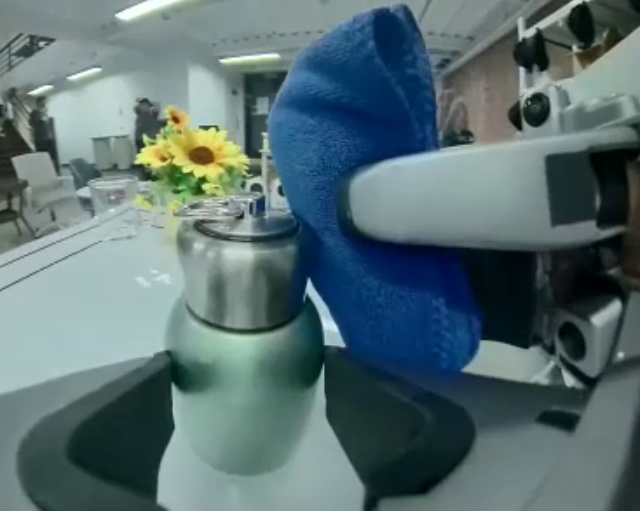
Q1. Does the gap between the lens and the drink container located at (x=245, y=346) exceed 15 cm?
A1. Nope

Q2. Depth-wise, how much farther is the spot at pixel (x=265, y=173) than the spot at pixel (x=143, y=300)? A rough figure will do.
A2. 312 cm

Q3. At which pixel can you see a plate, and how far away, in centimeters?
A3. Not found

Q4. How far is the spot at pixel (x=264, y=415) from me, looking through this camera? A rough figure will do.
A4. 9 cm

